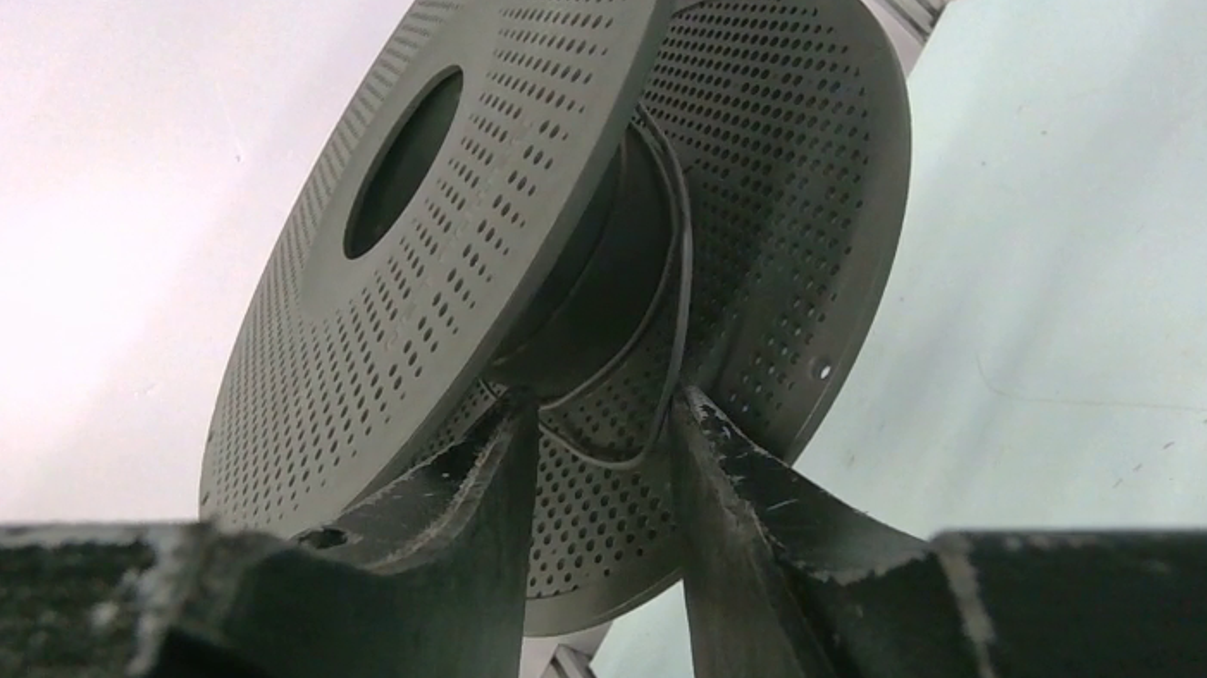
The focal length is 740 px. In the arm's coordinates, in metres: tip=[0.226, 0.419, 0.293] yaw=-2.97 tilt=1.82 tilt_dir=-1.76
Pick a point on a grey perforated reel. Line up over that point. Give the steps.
Grey perforated reel: at (586, 117)
Going straight down, the gripper lands at: (602, 403)
Gap right in the picture ≈ 0.048 m (measured in the arm's xy plane; from this camera angle, the point appears left of the landing spot)
Gap up in the picture ≈ -0.018 m (measured in the arm's xy plane; from this camera angle, the point appears above the landing spot)
Picture right, in the arm's axes = (cos(yaw), sin(yaw)) = (cos(-2.97), sin(-2.97)) = (-0.985, -0.171)
Picture up, in the arm's axes = (-sin(yaw), cos(yaw)) = (0.171, -0.985)
Move = gap right · picture right + gap up · picture up = 0.048 · (-0.985, -0.171) + (-0.018) · (0.171, -0.985) = (-0.050, 0.010) m
Goal = tip + move = (0.226, 0.419) + (-0.050, 0.010) = (0.176, 0.429) m
Distance to move = √((-0.050)² + 0.010²) = 0.051 m
Lined up before the move (within 0.02 m)? 0.051 ≥ 0.02, so no
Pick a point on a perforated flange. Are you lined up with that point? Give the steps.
Perforated flange: at (526, 40)
Going straight down, the gripper lands at: (602, 403)
Gap right in the picture ≈ 0.046 m (measured in the arm's xy plane; from this camera angle, the point appears left of the landing spot)
Gap up in the picture ≈ 0.024 m
Picture right, in the arm's axes = (cos(yaw), sin(yaw)) = (cos(-2.97), sin(-2.97)) = (-0.985, -0.171)
Picture up, in the arm's axes = (-sin(yaw), cos(yaw)) = (0.171, -0.985)
Move = gap right · picture right + gap up · picture up = 0.046 · (-0.985, -0.171) + 0.024 · (0.171, -0.985) = (-0.041, -0.032) m
Goal = tip + move = (0.226, 0.419) + (-0.041, -0.032) = (0.185, 0.387) m
Distance to move = √((-0.041)² + (-0.032)²) = 0.052 m
Lined up (within 0.02 m)? 0.052 ≥ 0.02, so no
